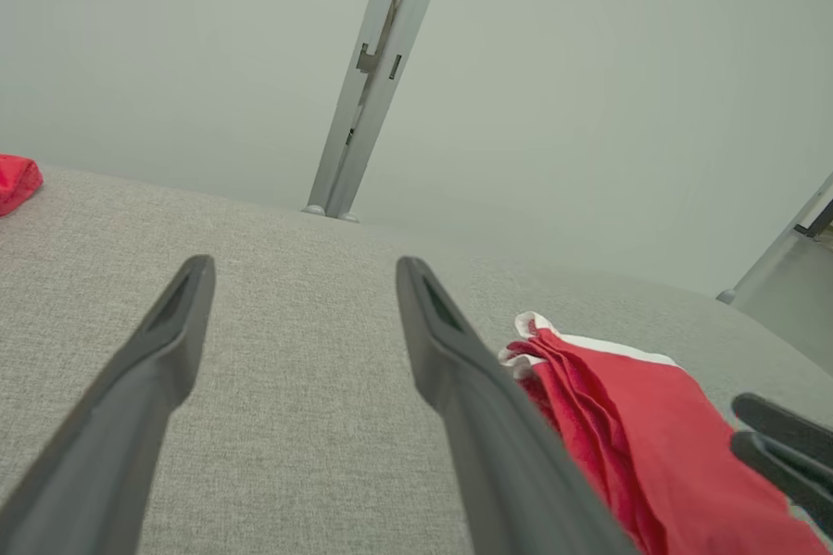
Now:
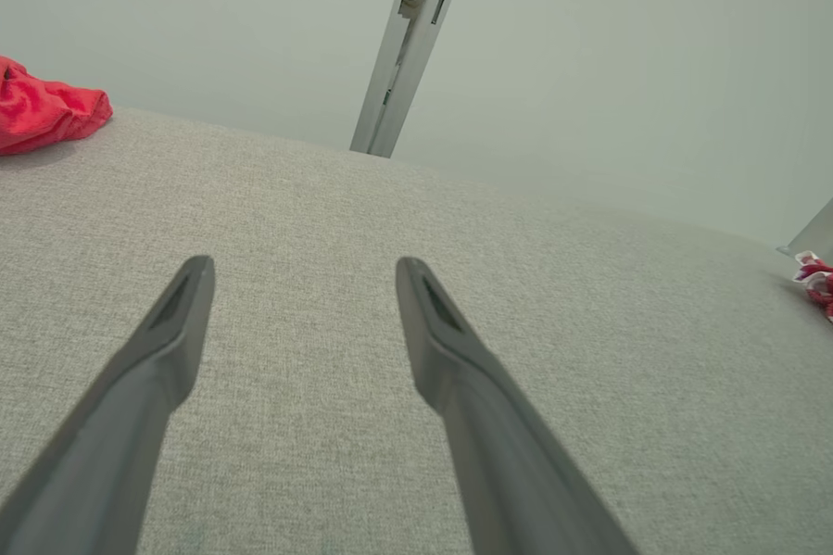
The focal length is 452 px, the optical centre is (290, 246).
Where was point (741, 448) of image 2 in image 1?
out of view
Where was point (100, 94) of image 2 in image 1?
[27, 164]
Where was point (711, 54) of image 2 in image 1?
[657, 110]
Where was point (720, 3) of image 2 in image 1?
[665, 62]
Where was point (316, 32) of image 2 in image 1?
[273, 84]
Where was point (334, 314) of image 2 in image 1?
[283, 444]
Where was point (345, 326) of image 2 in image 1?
[296, 459]
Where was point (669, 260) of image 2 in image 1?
[633, 334]
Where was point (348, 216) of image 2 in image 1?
[303, 305]
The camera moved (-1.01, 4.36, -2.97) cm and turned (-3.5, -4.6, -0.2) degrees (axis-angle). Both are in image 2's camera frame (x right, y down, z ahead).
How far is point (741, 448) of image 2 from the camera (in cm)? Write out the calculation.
In image 1: out of view, so can't triangulate
Depth by eye: about 23.4 cm
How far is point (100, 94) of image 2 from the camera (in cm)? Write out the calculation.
In image 1: (27, 164)
Lens distortion: small
Without the rotation = (27, 164) rotated by (3.5, 4.6, 0.2) degrees = (71, 138)
Parallax in y = 138 - 94 = 44 px
Pixels from centre = 138 - 246 = -108 px
Depth = (focal length * move down - pixels from centre * move ahead) / parallax = (452 * 4.36 - (-108) * (-2.97)) / 44 = (1970.72 - 320.76) / 44 = 1649.96 / 44 = 37.5 cm
